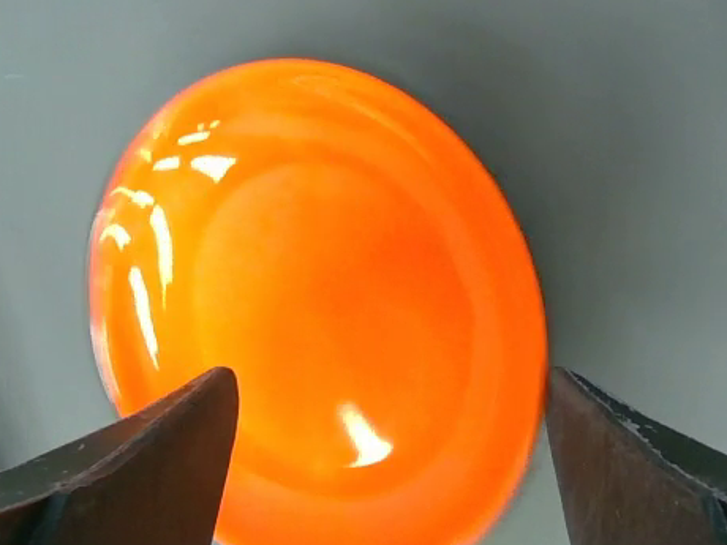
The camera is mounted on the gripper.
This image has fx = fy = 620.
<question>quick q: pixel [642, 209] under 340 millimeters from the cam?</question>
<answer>yes</answer>
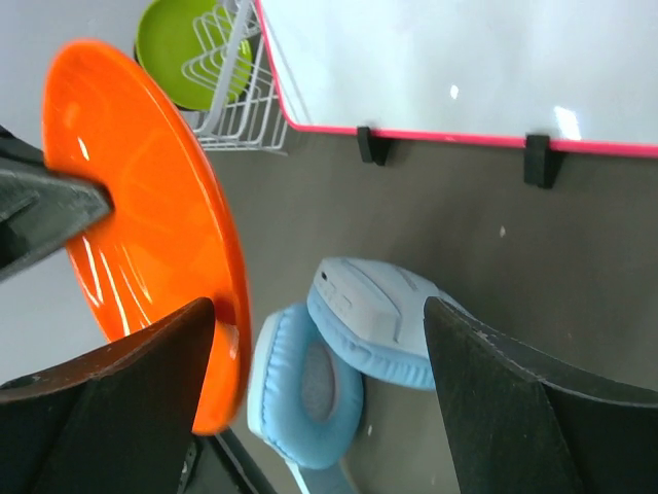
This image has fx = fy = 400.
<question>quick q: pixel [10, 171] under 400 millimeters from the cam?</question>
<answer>yes</answer>
